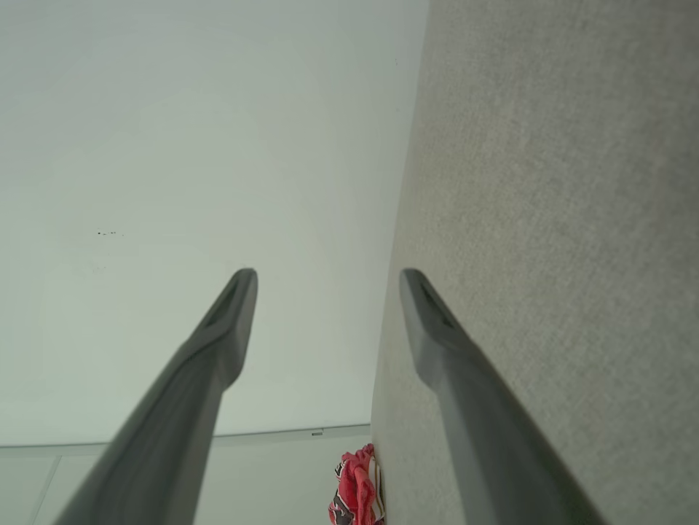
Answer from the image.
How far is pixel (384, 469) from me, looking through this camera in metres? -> About 0.501 m.
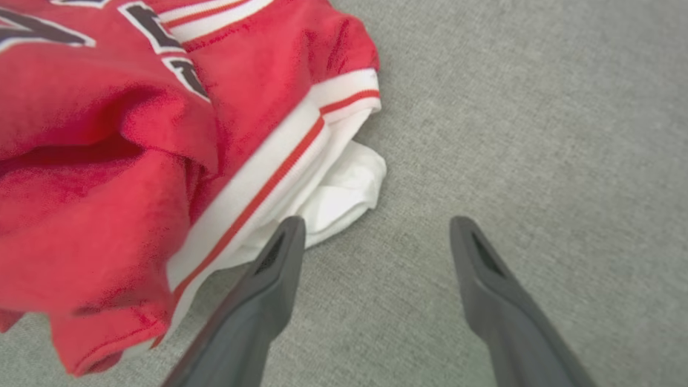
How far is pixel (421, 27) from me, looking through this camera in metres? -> About 0.181 m.
